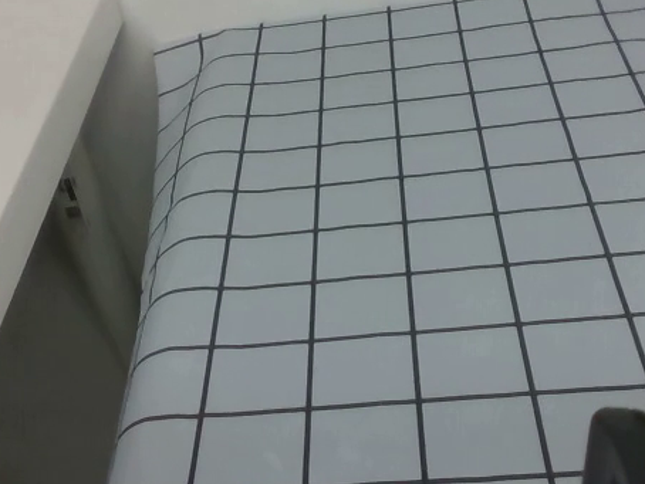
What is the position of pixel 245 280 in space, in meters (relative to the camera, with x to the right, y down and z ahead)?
(-0.042, 0.021, 0.473)

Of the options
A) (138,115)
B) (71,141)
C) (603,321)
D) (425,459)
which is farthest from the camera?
(138,115)

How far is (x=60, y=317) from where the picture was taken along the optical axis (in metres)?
0.92

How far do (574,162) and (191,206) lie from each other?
23.3 cm

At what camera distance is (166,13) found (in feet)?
2.34

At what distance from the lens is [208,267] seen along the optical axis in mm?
486

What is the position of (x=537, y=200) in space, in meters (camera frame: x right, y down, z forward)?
(0.122, -0.023, 0.492)

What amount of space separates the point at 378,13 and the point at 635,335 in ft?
1.26

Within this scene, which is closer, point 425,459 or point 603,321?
point 425,459

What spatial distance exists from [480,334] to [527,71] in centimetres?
25.1

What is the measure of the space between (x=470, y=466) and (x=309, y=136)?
27.6cm

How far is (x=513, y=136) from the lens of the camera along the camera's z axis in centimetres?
54.4

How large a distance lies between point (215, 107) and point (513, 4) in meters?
0.25

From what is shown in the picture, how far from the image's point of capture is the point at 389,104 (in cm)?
59.3

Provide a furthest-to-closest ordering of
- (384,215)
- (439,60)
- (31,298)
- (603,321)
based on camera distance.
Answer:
(31,298), (439,60), (384,215), (603,321)

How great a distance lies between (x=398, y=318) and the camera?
43.6cm

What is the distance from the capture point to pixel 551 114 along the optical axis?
557 mm

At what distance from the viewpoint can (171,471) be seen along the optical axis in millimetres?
383

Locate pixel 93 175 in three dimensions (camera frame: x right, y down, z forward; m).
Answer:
(-0.199, -0.058, 0.753)

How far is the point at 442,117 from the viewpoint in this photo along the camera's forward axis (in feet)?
1.88

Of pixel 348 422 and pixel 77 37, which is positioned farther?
pixel 77 37

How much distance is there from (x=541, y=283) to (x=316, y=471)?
15.5 centimetres

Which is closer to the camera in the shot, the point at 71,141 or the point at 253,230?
the point at 253,230
